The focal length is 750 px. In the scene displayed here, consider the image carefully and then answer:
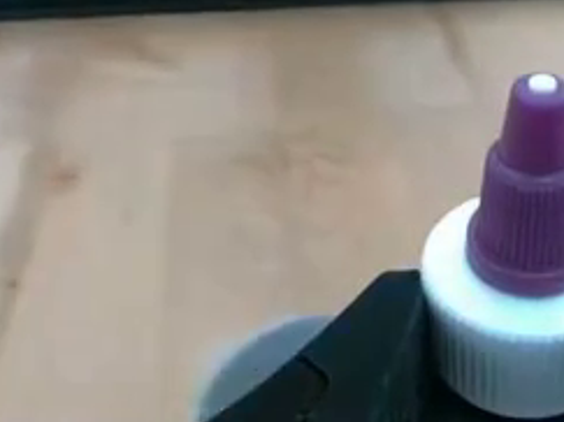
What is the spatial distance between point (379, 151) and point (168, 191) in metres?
0.088

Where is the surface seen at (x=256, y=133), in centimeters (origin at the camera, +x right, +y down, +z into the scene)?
(-1.0, -3.5, 34.2)

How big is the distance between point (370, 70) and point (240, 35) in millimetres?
79

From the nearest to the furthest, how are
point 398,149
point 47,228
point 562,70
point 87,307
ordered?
point 87,307 < point 47,228 < point 398,149 < point 562,70

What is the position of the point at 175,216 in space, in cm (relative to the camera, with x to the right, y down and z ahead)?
(-3.8, 0.2, 30.1)

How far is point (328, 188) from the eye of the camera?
30.7 cm

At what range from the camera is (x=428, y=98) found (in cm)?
35.7

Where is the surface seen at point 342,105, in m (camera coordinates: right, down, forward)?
(0.029, -0.050, 0.355)

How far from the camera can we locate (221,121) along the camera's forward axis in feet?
1.148

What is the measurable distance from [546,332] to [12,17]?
16.10 inches

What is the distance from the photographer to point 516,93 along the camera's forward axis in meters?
0.080

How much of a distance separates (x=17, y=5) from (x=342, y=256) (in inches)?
10.19

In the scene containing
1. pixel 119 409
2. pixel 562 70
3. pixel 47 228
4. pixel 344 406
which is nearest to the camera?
pixel 344 406

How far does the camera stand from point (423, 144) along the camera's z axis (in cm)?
32.8

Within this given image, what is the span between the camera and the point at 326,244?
0.926 feet

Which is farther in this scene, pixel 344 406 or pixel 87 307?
pixel 87 307

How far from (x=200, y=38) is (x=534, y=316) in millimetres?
355

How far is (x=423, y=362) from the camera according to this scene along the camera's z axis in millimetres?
88

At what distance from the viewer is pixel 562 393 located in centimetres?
8.8

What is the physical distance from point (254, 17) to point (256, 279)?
0.209m

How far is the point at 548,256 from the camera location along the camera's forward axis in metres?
0.085

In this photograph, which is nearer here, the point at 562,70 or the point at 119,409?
the point at 119,409

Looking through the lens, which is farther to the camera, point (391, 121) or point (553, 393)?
point (391, 121)
